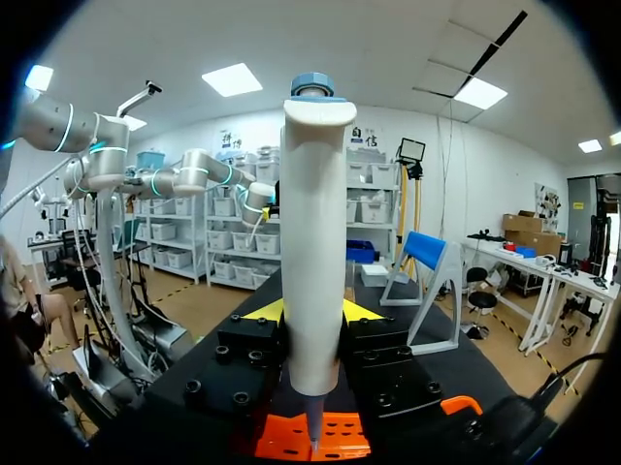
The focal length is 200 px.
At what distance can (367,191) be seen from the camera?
2449 mm

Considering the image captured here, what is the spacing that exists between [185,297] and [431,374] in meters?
2.550

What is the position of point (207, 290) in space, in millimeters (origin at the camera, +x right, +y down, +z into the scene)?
(-1413, 843, 2336)

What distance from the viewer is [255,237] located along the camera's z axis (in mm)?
2338

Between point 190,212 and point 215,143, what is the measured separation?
1.233 metres

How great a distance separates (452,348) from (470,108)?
3125mm

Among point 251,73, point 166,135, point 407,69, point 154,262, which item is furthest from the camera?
point 166,135

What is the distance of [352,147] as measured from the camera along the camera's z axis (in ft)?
8.533

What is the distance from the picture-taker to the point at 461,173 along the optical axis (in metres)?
2.402

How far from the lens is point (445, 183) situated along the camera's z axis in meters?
2.450

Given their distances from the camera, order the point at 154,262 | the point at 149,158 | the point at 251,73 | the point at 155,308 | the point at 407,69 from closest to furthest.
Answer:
the point at 155,308 < the point at 407,69 < the point at 251,73 < the point at 149,158 < the point at 154,262

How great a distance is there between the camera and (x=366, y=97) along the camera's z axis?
7.548ft

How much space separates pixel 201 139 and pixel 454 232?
14.194 feet

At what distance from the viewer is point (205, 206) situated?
7.833 feet

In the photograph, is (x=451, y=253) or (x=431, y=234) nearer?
(x=451, y=253)

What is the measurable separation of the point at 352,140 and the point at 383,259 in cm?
161.0

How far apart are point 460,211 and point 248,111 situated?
3581 millimetres

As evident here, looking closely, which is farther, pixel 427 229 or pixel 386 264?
pixel 427 229

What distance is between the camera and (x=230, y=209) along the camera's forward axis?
241.1 cm

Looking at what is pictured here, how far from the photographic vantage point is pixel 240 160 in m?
2.294

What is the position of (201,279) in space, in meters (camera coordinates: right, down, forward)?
(-1.702, 0.803, 2.669)

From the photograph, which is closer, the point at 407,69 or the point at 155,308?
the point at 155,308

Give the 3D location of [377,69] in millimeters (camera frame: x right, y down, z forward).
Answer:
(681, -1691, 1649)
